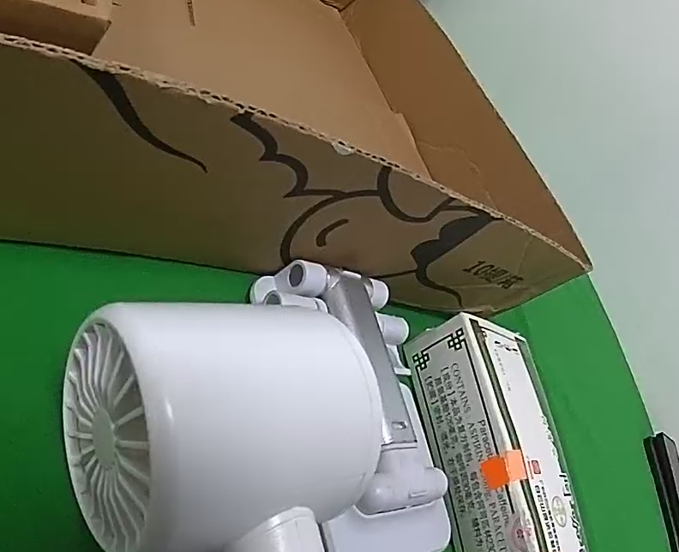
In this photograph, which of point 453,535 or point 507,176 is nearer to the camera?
point 453,535

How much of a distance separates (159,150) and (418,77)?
0.306 m

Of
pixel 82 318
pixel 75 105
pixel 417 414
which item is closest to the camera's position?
pixel 75 105

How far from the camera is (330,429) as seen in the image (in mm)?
105

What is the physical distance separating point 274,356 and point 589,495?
1.012 feet

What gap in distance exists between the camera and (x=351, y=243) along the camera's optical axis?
0.617ft

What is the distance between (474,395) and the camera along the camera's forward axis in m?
0.202

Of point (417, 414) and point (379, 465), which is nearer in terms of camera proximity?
point (379, 465)

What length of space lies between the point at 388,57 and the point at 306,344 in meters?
0.358

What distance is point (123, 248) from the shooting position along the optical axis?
0.497 ft

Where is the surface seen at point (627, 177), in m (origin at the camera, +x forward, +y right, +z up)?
(0.656, 0.398, 0.162)

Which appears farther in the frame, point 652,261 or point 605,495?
point 652,261

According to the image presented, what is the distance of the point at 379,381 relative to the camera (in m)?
0.174

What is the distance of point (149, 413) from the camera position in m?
0.083

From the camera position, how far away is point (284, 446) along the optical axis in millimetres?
96

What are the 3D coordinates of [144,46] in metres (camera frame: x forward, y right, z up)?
(0.228, -0.089, 0.117)

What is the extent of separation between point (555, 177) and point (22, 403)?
76.6cm

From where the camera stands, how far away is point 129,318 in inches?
3.67

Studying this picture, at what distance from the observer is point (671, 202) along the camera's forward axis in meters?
0.606

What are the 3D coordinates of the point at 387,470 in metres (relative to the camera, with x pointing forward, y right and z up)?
(0.154, 0.015, -0.059)

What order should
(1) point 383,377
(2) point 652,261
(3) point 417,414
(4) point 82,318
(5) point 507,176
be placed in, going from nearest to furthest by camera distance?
(4) point 82,318 → (1) point 383,377 → (3) point 417,414 → (5) point 507,176 → (2) point 652,261

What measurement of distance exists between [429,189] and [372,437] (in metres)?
0.086

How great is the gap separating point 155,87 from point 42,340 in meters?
0.071
